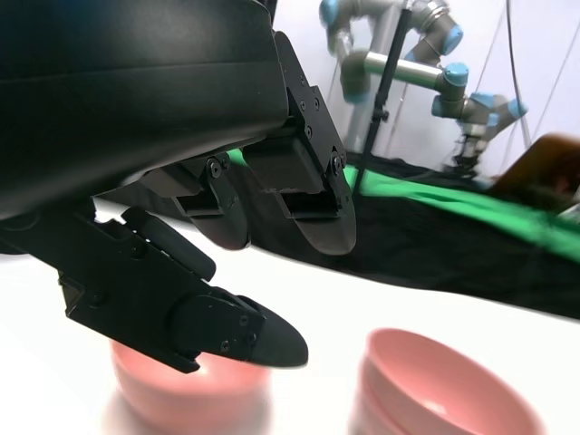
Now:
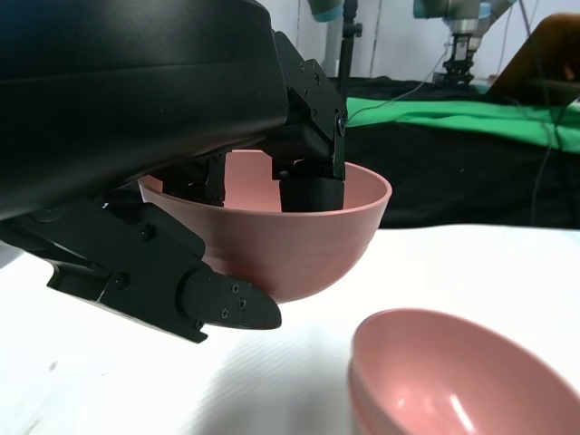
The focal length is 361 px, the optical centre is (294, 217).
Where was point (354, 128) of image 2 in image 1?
[369, 197]
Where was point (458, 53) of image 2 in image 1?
[466, 151]
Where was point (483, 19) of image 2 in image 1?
[491, 127]
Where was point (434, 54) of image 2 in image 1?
[445, 148]
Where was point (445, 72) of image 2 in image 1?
[453, 165]
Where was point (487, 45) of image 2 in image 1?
[492, 149]
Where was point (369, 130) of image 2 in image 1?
[381, 200]
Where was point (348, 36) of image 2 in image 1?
[375, 120]
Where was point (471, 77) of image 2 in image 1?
[475, 174]
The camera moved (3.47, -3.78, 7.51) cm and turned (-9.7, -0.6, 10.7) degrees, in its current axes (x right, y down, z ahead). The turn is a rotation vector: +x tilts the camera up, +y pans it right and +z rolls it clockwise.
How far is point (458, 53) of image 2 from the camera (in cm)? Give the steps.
In image 1: (466, 151)
Lens distortion: small
Without the rotation = (466, 151) rotated by (9.7, 0.6, -10.7) degrees = (458, 51)
Shift in y = 51 - 53 = -2 px, too small to triangulate
Estimated depth ≈ 112.8 cm
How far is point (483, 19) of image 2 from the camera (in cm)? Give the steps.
In image 1: (491, 127)
Lens distortion: small
Without the rotation = (491, 127) rotated by (9.7, 0.6, -10.7) degrees = (482, 19)
Shift in x = 482 - 483 = -1 px, too small to triangulate
Estimated depth ≈ 113.7 cm
